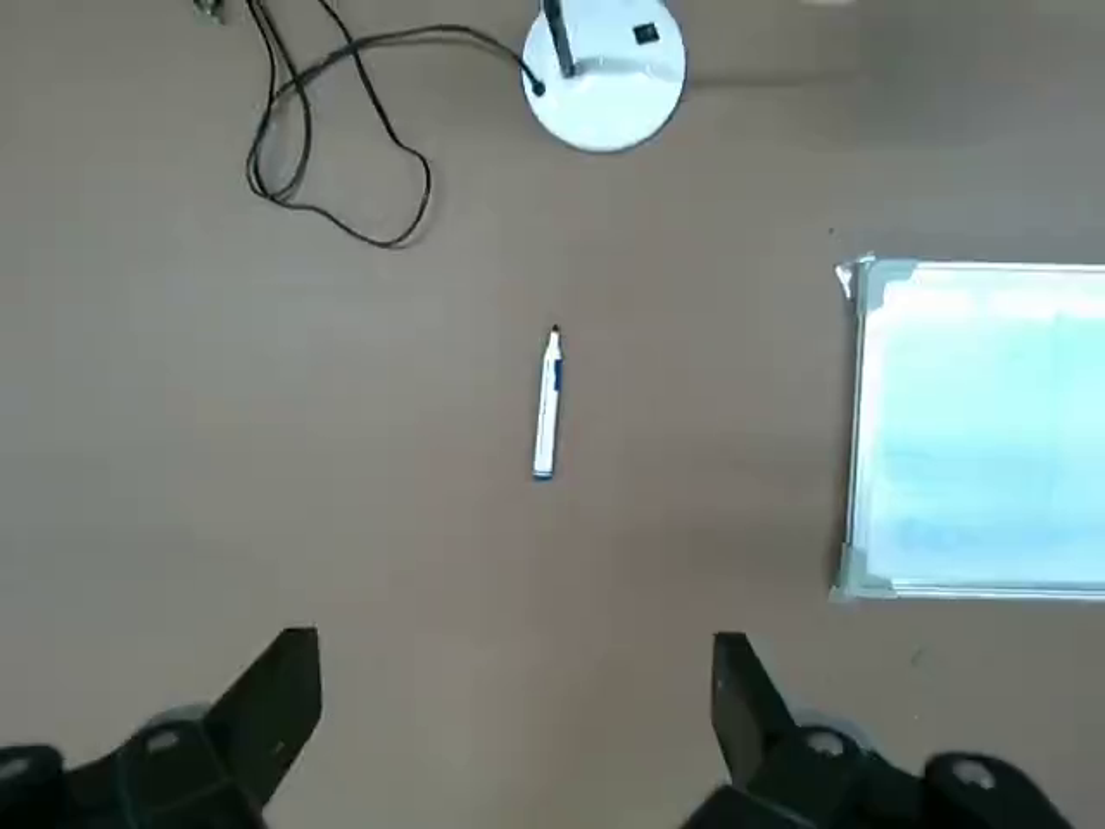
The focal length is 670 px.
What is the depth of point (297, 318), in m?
0.601
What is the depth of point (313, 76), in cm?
58.5
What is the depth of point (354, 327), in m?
0.600
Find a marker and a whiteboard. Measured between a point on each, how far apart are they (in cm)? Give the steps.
Marker: at (548, 403), depth: about 59.4 cm
Whiteboard: at (985, 429), depth: about 58.1 cm
Offset in the image plane: about 38.2 cm
Depth offset = 59.4 - 58.1 = 1.3 cm
Straight-line distance = sqrt(offset in the image plane^2 + depth offset^2) = sqrt(38.2^2 + 1.3^2) = 38.2 cm
